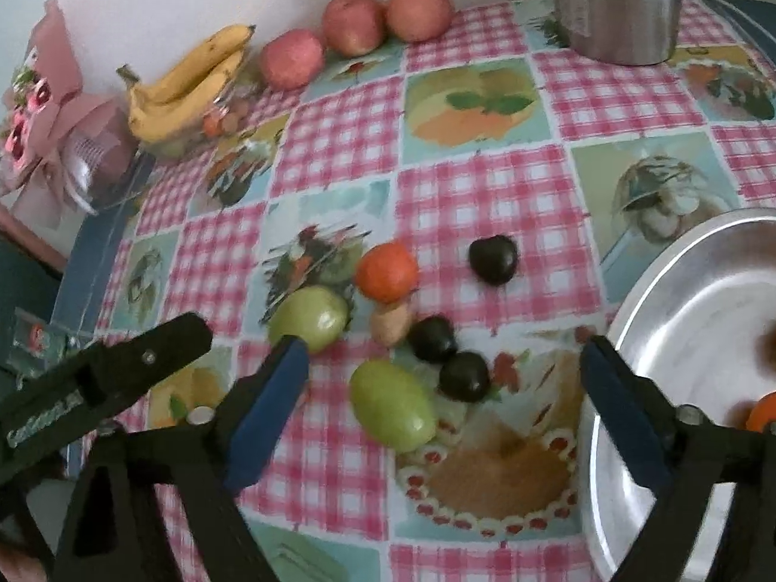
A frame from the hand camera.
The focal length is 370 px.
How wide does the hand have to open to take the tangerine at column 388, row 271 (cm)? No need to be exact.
Around 4 centimetres.
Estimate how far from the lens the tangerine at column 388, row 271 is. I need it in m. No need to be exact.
Around 0.20 metres.
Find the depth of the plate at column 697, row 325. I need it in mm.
Around 162 millimetres.
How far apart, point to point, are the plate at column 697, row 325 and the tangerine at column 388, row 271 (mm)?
Around 176 millimetres.
